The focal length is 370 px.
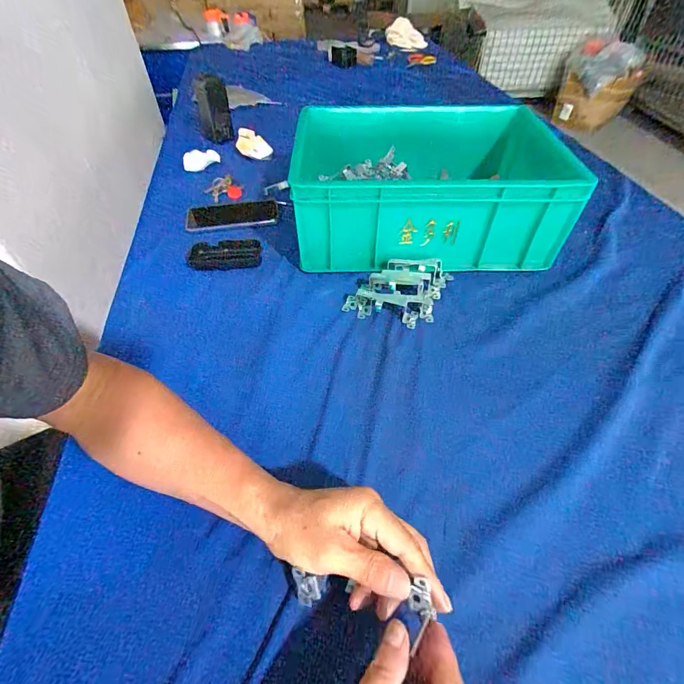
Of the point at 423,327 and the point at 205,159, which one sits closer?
the point at 423,327

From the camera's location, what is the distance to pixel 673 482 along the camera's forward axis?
0.373 m

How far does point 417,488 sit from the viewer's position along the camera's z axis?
417mm

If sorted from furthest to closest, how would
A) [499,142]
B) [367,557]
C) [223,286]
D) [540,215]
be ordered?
1. [499,142]
2. [223,286]
3. [540,215]
4. [367,557]

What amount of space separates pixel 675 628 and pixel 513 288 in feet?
1.337

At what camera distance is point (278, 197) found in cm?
75.2

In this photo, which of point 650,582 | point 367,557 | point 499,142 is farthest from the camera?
point 499,142

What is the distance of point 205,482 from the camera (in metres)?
0.323

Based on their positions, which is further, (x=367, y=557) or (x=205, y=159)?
(x=205, y=159)

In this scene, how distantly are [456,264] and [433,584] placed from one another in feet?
1.468

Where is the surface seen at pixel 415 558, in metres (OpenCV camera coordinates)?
(0.052, 0.152, 0.262)

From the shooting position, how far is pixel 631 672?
278mm

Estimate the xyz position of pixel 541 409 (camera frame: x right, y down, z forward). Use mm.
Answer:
(236, 80, 441)

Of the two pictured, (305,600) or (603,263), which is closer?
(305,600)

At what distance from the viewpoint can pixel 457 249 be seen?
0.560m

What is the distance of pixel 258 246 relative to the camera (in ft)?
2.024

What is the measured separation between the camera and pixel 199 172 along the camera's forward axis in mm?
795

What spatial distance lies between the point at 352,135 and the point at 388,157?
0.142 metres

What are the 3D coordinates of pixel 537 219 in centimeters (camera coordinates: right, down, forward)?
(27.4, -17.1, 52.2)

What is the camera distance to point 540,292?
0.553 meters

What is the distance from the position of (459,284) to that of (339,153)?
381 millimetres

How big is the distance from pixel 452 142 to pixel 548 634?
2.343ft

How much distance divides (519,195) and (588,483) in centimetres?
35.4
